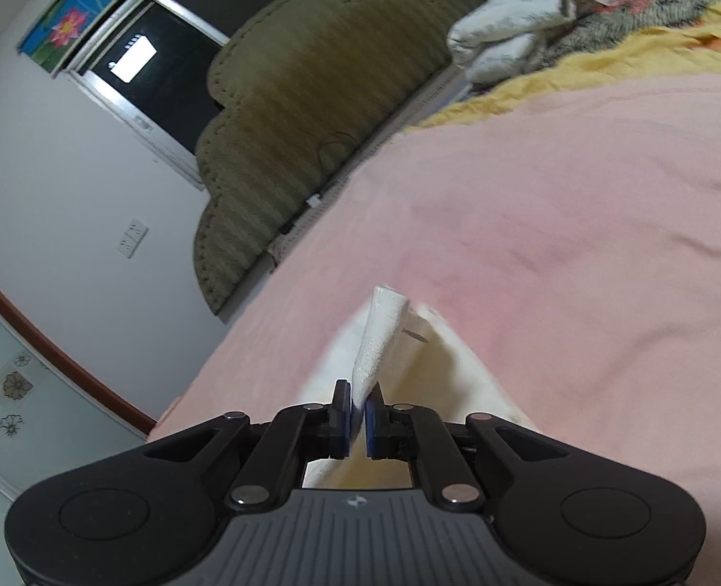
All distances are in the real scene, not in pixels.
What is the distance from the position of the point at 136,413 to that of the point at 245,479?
1.972 meters

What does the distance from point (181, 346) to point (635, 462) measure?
1.766 meters

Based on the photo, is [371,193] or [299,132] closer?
[371,193]

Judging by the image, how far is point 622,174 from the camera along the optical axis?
16.1cm

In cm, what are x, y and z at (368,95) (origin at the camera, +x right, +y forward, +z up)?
(3.6, 138.8, 86.0)

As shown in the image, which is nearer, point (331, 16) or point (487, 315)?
point (487, 315)

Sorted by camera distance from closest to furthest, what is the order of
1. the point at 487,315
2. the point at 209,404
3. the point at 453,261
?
the point at 487,315
the point at 453,261
the point at 209,404

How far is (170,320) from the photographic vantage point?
1513 mm

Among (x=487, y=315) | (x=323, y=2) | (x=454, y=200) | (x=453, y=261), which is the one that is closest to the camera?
(x=487, y=315)

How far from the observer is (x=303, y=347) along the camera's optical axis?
1.157ft

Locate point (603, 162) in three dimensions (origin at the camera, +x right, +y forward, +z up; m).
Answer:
(0.156, 0.181, 0.086)

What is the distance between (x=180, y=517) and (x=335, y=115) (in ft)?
5.110

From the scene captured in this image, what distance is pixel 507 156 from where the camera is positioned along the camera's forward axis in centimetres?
28.9

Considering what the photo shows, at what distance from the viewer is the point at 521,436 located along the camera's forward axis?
0.077 meters

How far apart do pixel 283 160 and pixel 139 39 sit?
3.483ft

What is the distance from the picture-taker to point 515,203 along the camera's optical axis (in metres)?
0.233

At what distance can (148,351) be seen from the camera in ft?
4.992

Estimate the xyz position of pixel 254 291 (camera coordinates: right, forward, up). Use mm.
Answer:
(-468, 1539, 11)

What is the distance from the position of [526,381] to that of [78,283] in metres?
1.896

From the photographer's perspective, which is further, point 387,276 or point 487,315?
point 387,276

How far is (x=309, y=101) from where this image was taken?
53.04 inches

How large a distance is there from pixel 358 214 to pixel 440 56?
136.3cm

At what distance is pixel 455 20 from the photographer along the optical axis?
4.388 feet
